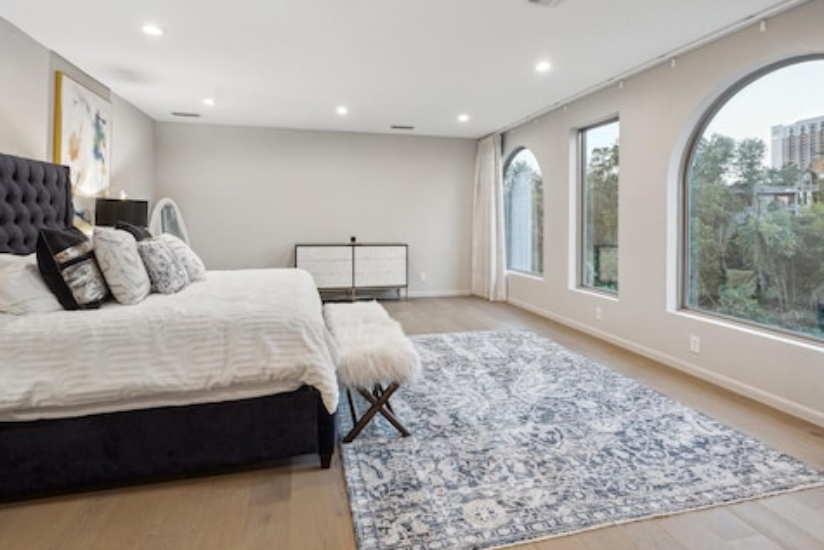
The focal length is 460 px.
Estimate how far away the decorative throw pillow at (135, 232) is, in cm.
345.9
